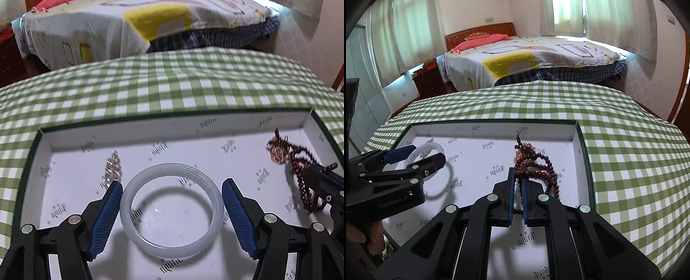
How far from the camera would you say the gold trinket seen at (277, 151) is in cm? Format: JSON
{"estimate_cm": 17.2}
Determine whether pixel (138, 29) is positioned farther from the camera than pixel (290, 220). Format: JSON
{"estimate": true}
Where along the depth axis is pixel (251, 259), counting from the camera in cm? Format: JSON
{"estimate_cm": 11.3}
